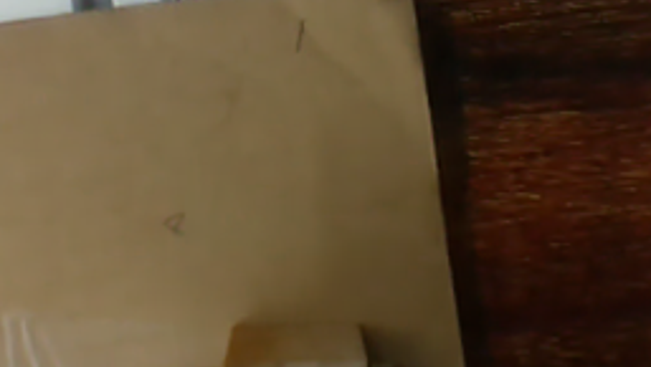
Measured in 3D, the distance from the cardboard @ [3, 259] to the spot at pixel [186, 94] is 0.058m.
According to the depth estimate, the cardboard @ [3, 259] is 0.274m from the camera.
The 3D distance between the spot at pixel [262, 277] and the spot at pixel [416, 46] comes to 0.067m.
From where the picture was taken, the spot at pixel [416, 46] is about 0.272m away.
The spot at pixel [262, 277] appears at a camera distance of 0.278m.
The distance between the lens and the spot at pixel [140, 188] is 0.273m.
